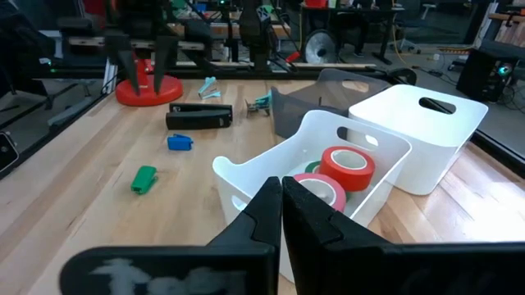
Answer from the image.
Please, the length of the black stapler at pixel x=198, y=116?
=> 4.6 in
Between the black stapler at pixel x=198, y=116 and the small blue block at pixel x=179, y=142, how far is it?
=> 2.9 in
